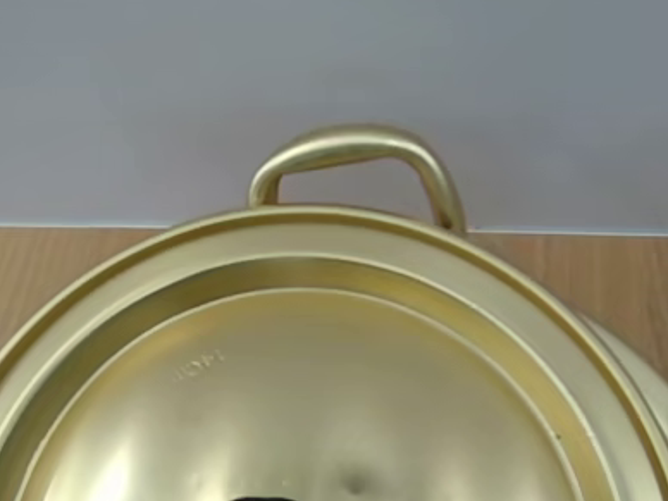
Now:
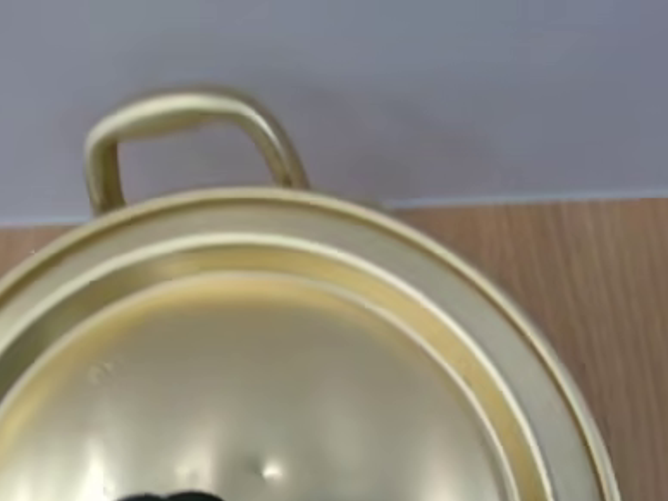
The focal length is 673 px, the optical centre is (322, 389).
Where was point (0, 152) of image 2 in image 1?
[168, 154]
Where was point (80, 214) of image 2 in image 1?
hidden
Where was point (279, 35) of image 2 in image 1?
[478, 52]
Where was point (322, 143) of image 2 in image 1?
[486, 164]
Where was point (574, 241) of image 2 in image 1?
out of view
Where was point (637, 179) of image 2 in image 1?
out of view
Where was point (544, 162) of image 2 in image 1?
out of view
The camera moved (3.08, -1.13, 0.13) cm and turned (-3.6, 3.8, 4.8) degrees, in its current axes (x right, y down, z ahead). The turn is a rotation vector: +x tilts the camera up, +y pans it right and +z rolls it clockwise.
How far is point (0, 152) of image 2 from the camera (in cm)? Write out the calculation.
Match in image 1: (168, 154)
Lens distortion: small
Corrected for the turn = (168, 154) rotated by (3.6, -3.8, -4.8) degrees = (94, 117)
Disparity in x = 94 - 0 = 94 px
Pixels from centre = 94 - 322 = -228 px
Depth = (focal length * move right - pixels from centre * move ahead) / disparity = (673 * 3.08 - (-228) * 0.13) / 94 = (2072.84 - (-29.64)) / 94 = 2102.48 / 94 = 22.4 cm
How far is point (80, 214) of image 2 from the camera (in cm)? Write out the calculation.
Match in image 1: hidden, so can't triangulate
Depth by eye ≈ 25.4 cm
